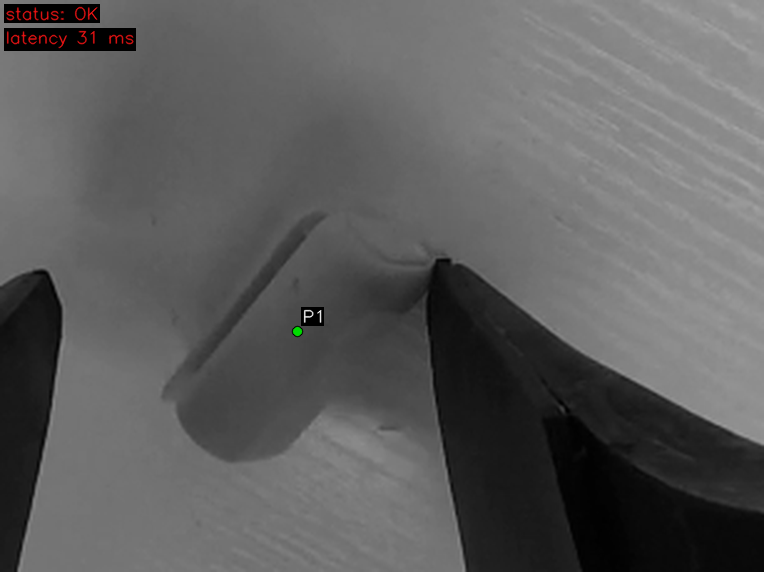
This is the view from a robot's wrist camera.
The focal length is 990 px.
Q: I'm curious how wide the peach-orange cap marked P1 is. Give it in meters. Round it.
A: 0.02 m.
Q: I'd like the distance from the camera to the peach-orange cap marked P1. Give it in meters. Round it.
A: 0.15 m.
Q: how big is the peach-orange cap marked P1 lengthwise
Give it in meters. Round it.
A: 0.05 m.
